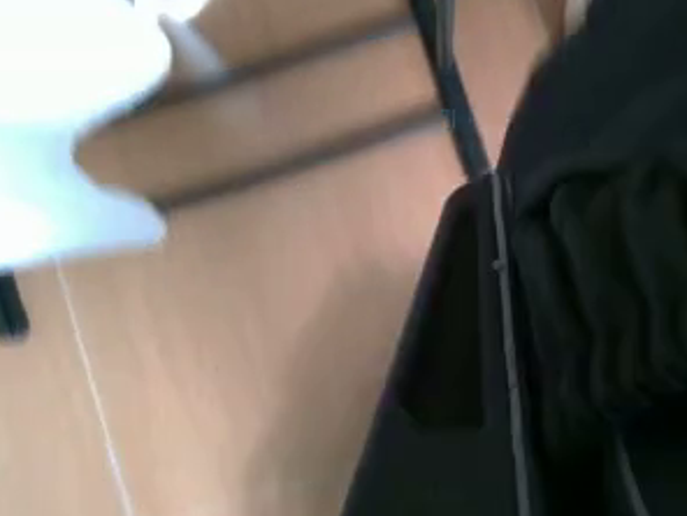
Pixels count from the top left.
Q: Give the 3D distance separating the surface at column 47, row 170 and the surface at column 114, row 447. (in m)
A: approx 0.61 metres
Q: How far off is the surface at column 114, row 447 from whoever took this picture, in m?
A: About 1.26 metres.
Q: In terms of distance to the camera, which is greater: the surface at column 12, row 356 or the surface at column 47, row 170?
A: the surface at column 12, row 356
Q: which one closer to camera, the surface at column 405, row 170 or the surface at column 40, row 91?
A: The surface at column 40, row 91, by the look of it.
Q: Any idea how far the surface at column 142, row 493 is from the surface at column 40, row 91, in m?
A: Best guess: 0.71 metres.
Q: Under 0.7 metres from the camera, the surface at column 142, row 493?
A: no
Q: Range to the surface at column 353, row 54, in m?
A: Roughly 1.24 metres.
